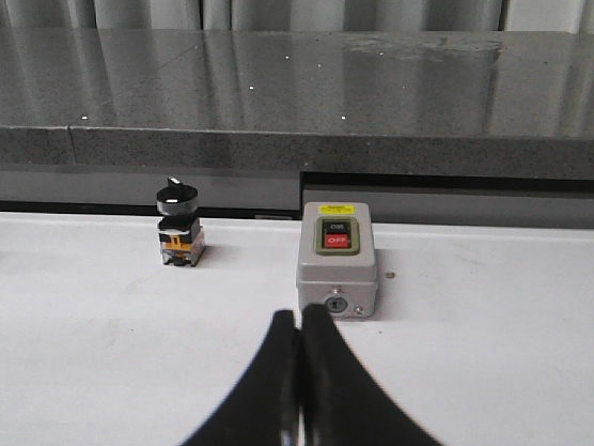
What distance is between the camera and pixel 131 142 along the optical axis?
503 mm

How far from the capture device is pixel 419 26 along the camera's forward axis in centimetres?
102.5

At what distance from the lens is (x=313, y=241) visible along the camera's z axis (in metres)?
0.405

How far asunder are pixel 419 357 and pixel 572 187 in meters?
0.262

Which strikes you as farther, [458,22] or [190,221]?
[458,22]

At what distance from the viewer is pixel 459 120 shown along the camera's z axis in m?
0.521

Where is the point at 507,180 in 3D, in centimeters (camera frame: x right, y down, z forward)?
(20.2, -4.1, 50.6)

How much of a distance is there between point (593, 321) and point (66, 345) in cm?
38.4

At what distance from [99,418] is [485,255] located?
342 mm

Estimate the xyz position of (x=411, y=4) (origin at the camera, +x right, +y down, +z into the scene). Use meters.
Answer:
(0.225, -0.426, 1.020)

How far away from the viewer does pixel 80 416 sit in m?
0.323

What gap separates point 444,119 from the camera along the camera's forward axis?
0.525 metres

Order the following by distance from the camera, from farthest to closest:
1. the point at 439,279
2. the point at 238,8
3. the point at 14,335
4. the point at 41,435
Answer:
the point at 238,8 > the point at 439,279 > the point at 14,335 > the point at 41,435

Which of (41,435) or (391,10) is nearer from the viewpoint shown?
(41,435)

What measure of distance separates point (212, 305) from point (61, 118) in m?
0.266

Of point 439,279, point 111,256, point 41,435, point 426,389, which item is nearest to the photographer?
point 41,435

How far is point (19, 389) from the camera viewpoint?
0.342 metres

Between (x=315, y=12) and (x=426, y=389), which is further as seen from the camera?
(x=315, y=12)

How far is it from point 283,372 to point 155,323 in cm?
33.5

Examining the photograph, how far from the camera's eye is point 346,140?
1.591 feet

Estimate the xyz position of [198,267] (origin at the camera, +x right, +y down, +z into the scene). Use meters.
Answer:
(-0.087, 0.039, 0.464)

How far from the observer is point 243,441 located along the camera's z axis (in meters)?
0.067

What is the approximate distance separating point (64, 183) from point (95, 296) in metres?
0.168
